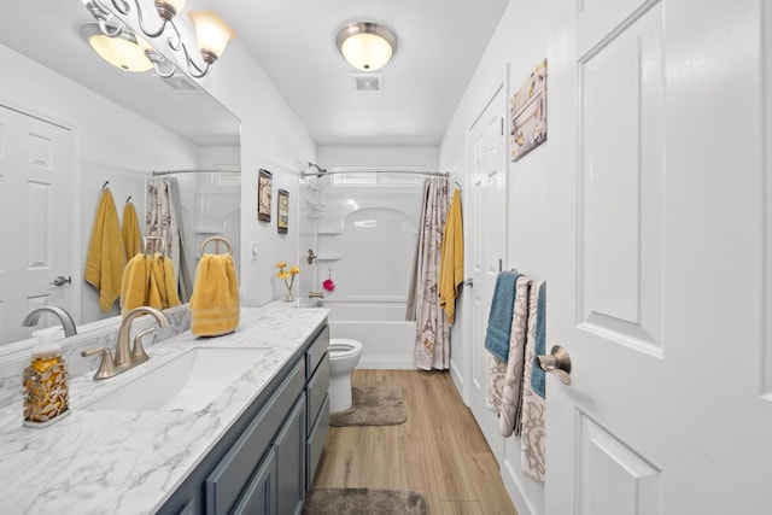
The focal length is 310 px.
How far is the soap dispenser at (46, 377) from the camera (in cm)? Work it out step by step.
Endpoints: (44, 329), (46, 425)
Actual size ~ 20.8 cm
Size in the image = sqrt((46 - 44)**2 + (425 - 329)**2) = 96 px
Distance = focal length * actual size / size in the image = 310 * 20.8 / 96 = 67.2 cm
